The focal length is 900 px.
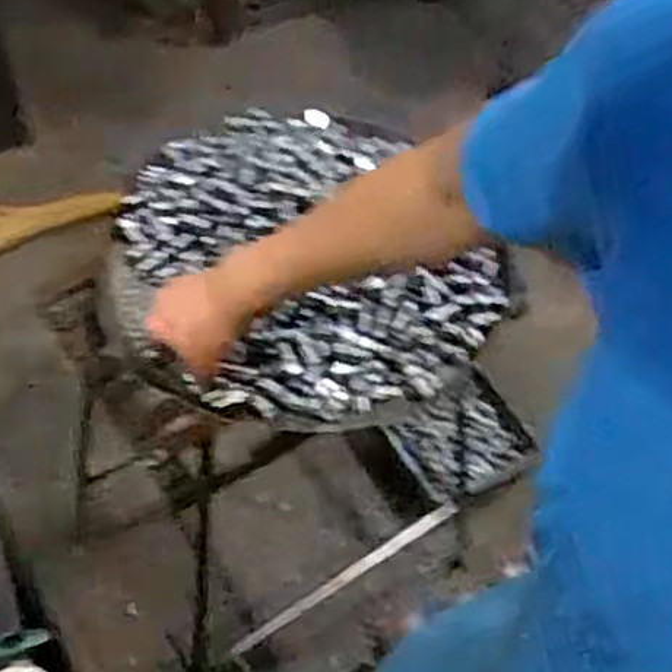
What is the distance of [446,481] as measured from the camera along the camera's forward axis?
1.439 meters

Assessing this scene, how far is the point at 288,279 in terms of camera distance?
630 mm

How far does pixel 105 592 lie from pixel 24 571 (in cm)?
13.0

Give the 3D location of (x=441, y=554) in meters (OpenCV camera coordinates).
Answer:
(0.157, 0.325, 1.375)

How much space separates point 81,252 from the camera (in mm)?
1792

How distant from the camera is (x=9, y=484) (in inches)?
56.81

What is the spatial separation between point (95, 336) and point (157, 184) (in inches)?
6.51

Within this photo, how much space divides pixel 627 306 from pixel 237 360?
0.445 metres

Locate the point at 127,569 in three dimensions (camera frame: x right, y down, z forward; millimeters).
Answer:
(-320, 357, 1389)

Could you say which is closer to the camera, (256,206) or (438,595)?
(256,206)

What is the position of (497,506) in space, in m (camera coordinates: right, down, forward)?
(0.255, 0.269, 1.461)

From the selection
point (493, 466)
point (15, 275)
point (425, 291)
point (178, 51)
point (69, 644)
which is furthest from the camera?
point (178, 51)

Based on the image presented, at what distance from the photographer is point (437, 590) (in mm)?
1400

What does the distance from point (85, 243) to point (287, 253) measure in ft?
4.192

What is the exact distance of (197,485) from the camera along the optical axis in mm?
743

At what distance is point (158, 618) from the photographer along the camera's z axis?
1.353m

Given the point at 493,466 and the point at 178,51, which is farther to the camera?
the point at 178,51

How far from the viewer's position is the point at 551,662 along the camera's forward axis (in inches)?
13.18

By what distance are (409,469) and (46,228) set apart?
0.896 meters

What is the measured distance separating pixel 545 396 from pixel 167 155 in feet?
2.708

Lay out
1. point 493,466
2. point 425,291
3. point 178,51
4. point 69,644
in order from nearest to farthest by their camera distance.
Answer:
point 425,291
point 69,644
point 493,466
point 178,51

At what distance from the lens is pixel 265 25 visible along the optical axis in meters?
2.404

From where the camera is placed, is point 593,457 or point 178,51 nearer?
point 593,457
